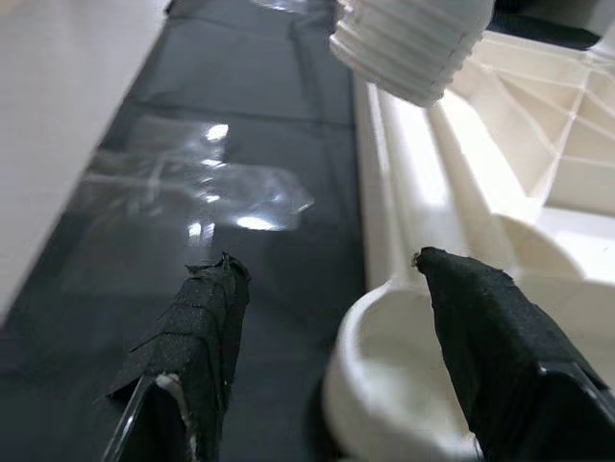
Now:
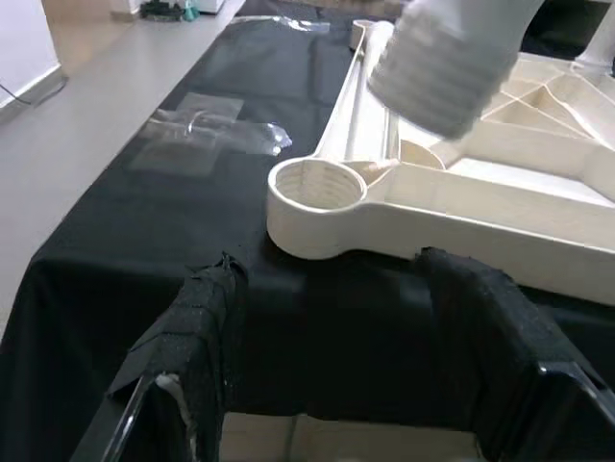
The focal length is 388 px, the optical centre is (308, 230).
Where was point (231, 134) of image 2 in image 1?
[219, 192]
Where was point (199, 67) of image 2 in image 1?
[149, 70]
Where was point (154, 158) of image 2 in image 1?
[102, 261]
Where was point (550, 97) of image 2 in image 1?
[597, 106]
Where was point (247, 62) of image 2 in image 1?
[215, 59]
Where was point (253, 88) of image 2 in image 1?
[233, 102]
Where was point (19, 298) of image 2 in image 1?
out of view
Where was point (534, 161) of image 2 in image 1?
out of view
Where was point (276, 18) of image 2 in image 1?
out of view
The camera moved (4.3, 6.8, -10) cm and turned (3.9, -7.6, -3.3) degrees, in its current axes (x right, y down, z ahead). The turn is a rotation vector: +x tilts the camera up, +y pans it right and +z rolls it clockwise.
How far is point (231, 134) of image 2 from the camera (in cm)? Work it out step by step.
Same point in image 1: (219, 192)
Lens distortion: small
With the camera's turn undone = (219, 192) rotated by (-3.9, 7.6, 3.3) degrees = (274, 216)
Disparity in y = 216 - 134 = 82 px
Pixels from centre = 216 - 230 = -14 px
Depth = (focal length × move down - pixels from centre × move ahead) / disparity = (388 × 6.8 - (-14) × (-10)) / 82 = (2638.4 - 140) / 82 = 2498.4 / 82 = 30.5 cm
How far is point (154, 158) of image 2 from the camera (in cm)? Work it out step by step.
Same point in image 1: (102, 261)
Lens distortion: small
With the camera's turn undone = (102, 261) rotated by (-3.9, 7.6, 3.3) degrees = (161, 275)
Disparity in y = 275 - 158 = 117 px
Pixels from centre = 275 - 230 = 45 px
Depth = (focal length × move down - pixels from centre × move ahead) / disparity = (388 × 6.8 - 45 × (-10)) / 117 = (2638.4 - (-450)) / 117 = 3088.4 / 117 = 26.4 cm
